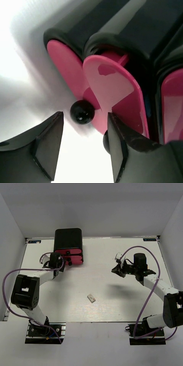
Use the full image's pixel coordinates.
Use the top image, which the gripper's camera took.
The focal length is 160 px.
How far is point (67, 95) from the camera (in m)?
0.22
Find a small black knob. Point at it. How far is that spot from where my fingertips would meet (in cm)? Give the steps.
Where the fingertips would meet: at (85, 115), depth ~ 14.9 cm
Small black knob: at (82, 111), depth ~ 18.5 cm
Forward = object depth - fingertip depth = 18.5 - 14.9 = 3.6 cm
Right of the fingertips ~ -0.5 cm
Down from the fingertips ~ -0.1 cm
Total distance = sqrt(forward**2 + right**2 + down**2) = sqrt(3.6**2 + (-0.5)**2 + (-0.1)**2) = 3.6 cm
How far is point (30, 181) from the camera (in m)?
0.07
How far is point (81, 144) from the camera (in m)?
0.28
